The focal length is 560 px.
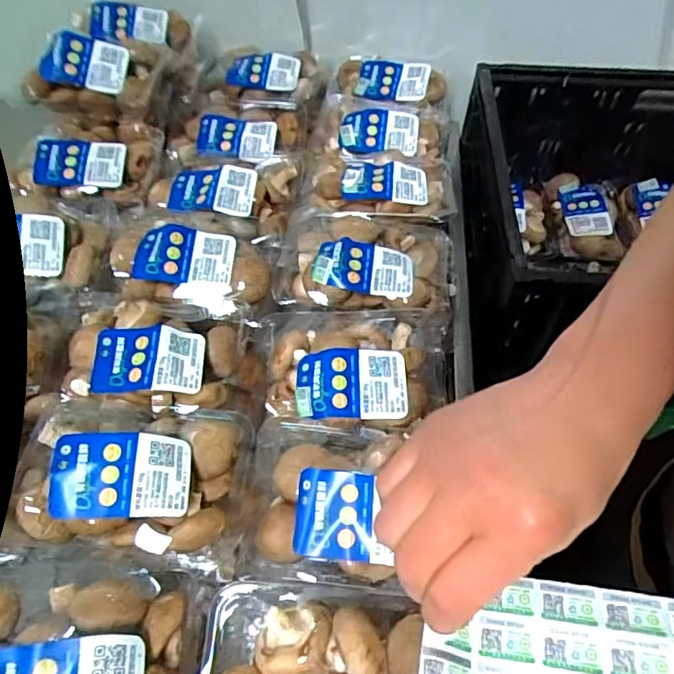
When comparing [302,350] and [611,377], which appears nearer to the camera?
[611,377]

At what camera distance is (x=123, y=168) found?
2.097 ft

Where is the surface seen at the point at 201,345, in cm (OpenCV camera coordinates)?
(-12.0, 0.8, 49.9)

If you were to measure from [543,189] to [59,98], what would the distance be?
684mm

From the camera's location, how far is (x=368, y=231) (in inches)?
22.49

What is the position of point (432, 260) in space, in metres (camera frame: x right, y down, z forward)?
(0.100, -0.080, 0.584)

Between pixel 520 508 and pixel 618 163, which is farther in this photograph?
pixel 618 163

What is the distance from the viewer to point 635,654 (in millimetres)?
249

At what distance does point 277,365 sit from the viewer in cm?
51.2

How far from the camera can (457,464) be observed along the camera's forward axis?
0.757 ft

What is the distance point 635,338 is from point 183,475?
12.28 inches

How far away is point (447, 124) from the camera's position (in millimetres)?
772

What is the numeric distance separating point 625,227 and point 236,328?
65.3 centimetres

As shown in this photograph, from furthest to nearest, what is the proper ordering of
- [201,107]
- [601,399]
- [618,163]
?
[618,163] > [201,107] > [601,399]

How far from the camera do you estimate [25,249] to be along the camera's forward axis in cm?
54.9

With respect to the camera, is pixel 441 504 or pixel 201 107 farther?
pixel 201 107

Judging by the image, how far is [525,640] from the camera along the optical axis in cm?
26.1

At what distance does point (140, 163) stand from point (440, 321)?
388 millimetres

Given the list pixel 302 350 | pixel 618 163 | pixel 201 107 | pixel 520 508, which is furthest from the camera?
pixel 618 163

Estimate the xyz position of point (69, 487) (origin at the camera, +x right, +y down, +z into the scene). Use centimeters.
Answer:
(-19.0, 10.7, 39.9)

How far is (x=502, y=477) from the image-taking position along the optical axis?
0.722ft

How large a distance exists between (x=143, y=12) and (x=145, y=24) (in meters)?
0.014

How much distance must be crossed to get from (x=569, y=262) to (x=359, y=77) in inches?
15.60
